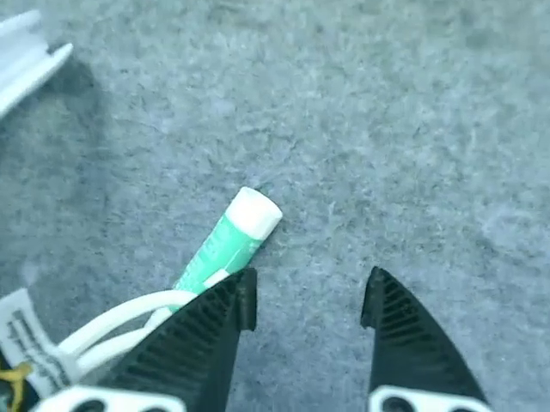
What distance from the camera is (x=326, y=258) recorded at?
0.529 feet

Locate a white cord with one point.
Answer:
(119, 326)

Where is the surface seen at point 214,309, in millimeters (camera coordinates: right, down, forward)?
(-20, 29, 109)

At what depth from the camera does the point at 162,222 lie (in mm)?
174

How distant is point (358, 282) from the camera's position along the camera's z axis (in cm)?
16.0

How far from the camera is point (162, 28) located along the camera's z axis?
0.163m

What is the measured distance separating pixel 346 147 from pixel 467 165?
0.150 ft

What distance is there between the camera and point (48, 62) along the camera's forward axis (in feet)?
0.541

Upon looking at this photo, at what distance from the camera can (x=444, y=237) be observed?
0.151 meters

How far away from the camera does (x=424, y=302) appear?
0.156 m

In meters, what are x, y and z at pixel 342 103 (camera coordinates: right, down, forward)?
(0.023, -0.041, 0.153)

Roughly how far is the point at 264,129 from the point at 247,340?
0.305 ft

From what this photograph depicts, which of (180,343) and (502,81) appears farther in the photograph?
(502,81)

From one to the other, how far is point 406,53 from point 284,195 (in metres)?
0.072

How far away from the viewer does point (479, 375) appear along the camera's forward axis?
154 mm

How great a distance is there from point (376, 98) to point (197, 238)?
96 millimetres

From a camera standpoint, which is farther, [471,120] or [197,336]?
[471,120]

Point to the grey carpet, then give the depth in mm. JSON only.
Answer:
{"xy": [413, 129], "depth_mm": 149}
